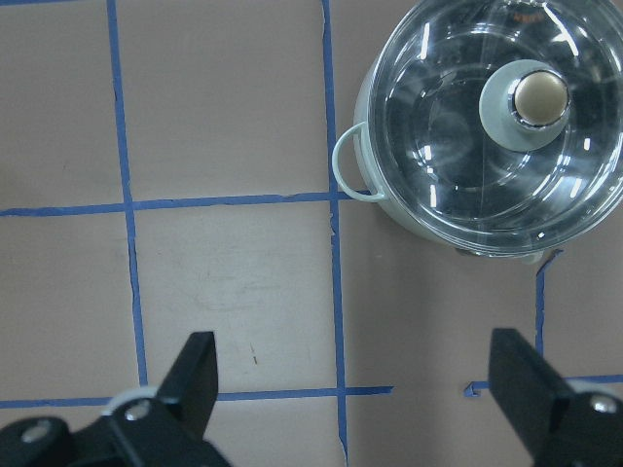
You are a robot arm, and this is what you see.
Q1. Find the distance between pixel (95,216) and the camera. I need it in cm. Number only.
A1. 52.8

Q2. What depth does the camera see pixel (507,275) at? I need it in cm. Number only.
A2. 53.1

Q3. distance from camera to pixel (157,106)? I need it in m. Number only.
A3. 0.515

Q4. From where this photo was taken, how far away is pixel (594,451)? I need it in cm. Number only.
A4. 8.0

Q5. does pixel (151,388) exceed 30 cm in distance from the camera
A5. yes

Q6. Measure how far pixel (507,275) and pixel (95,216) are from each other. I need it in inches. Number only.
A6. 19.0

